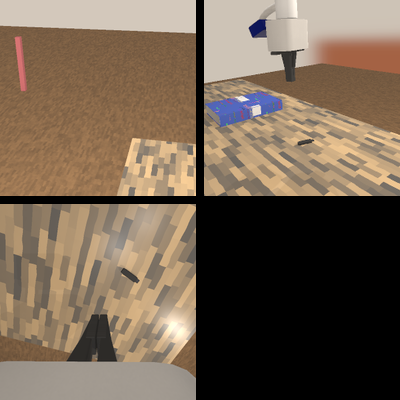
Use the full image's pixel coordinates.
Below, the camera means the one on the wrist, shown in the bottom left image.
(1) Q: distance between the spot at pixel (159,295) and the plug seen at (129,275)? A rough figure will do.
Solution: 8 cm
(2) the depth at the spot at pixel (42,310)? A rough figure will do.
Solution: 32 cm
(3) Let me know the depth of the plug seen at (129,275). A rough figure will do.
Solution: 25 cm
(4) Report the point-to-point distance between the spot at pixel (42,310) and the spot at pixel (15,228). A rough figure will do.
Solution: 17 cm
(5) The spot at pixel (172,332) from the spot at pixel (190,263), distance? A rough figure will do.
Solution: 17 cm
